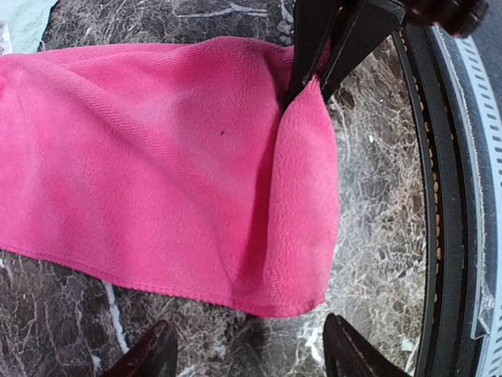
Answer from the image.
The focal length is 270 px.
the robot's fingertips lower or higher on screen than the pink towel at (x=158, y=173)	lower
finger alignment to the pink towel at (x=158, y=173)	1.9 inches to the left, then 1.5 inches up
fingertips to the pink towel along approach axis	2.6 inches
